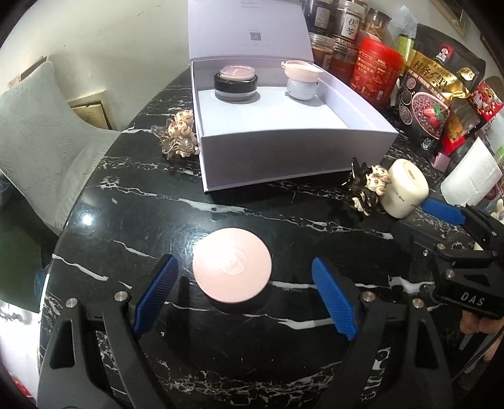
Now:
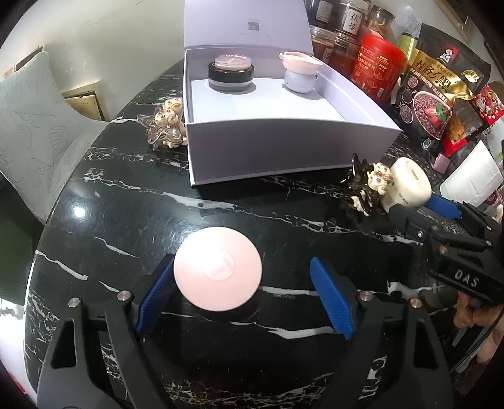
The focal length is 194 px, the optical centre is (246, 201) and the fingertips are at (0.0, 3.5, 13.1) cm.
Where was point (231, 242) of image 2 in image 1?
[243, 241]
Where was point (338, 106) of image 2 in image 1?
[339, 112]
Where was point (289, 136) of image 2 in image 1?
[293, 145]
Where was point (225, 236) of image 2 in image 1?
[237, 235]
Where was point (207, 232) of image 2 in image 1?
[220, 233]
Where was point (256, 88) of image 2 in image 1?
[260, 97]
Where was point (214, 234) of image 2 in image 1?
[227, 234]
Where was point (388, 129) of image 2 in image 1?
[387, 132]
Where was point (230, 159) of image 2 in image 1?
[240, 167]
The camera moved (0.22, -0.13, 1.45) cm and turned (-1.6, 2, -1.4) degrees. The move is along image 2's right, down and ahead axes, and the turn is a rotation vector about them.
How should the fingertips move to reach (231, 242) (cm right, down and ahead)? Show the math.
Match in image 1: (243, 241)
Lens distortion: small
Without the rotation = (243, 241) rotated by (1.6, -2, 1.4) degrees = (235, 235)
Shift in y = 235 - 242 = -7 px, too small to triangulate
Depth by eye ~ 10.9 cm
Right of the camera = (x - centre x) * depth / focal length = (231 - 246) * 10.9 / 194 = -0.8 cm
Down from the camera = (y - centre y) * depth / focal length = (242 - 201) * 10.9 / 194 = 2.3 cm
From the fingertips = (right, down, depth) - fingertips = (-0.8, 2.3, 10.9) - (0.0, 3.5, 13.1) = (-0.8, -1.2, -2.2) cm
If I closed now, would that point be between the fingertips? maybe
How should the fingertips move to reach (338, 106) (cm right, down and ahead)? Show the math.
Match in image 1: (339, 112)
Lens distortion: too large to triangulate
Depth by eye ~ 24.4 cm
Right of the camera ~ 13.9 cm
Down from the camera ~ -14.5 cm
From the fingertips = (right, down, depth) - fingertips = (13.9, -14.5, 24.4) - (0.0, 3.5, 13.1) = (13.9, -18.0, 11.3) cm
If I closed now, would that point be between the fingertips? no
